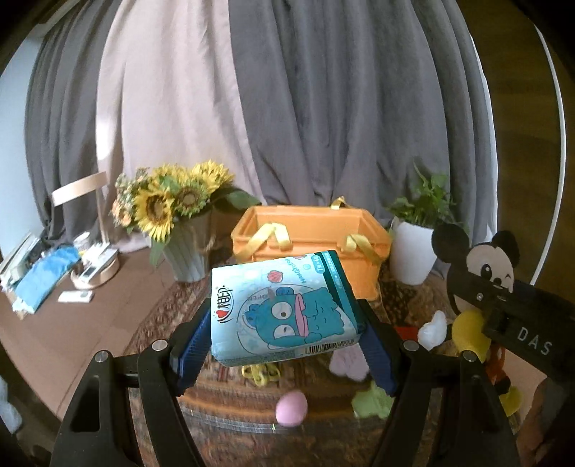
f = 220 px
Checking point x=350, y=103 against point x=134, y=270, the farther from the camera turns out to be point x=134, y=270.
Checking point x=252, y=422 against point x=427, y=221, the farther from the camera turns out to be point x=427, y=221.
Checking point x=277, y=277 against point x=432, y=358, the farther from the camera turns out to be point x=277, y=277.
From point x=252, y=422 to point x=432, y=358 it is ten inches.
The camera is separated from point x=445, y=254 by six inches.
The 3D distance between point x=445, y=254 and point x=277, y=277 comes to five inches.
